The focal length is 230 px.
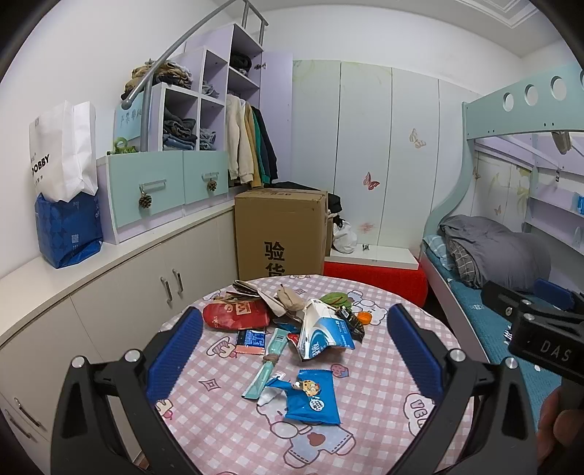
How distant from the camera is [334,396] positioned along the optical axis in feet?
0.814

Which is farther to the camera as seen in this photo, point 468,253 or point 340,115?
point 340,115

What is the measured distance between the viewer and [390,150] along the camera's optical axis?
1443 mm

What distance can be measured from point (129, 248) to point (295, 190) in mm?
941

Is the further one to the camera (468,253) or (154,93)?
(468,253)

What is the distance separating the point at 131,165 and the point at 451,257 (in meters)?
1.754

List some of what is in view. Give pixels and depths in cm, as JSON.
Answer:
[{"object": "blue cookie wrapper", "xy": [312, 396], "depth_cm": 24.2}, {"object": "red packet", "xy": [235, 316], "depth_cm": 37.8}, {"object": "pink checked cloth", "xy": [379, 369], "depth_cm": 29.4}, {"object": "white-and-blue carton", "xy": [323, 330], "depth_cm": 30.9}, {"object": "cardboard box", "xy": [279, 234], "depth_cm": 109.0}, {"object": "teal stick wrapper", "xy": [268, 359], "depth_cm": 30.1}]

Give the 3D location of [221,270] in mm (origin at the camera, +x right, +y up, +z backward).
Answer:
(-361, -132, -1081)

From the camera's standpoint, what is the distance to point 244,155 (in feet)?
3.837

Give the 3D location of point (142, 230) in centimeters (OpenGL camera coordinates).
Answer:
(-54.8, 5.1, -68.0)

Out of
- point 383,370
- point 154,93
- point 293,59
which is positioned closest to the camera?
point 383,370

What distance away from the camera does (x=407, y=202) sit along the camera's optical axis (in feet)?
5.049

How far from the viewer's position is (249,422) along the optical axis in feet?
0.694

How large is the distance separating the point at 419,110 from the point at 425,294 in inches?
53.76

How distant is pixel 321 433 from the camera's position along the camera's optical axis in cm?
19.9

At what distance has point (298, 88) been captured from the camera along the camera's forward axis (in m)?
1.422

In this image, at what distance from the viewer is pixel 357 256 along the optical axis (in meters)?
1.501

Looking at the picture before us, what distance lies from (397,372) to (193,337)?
32.2 centimetres
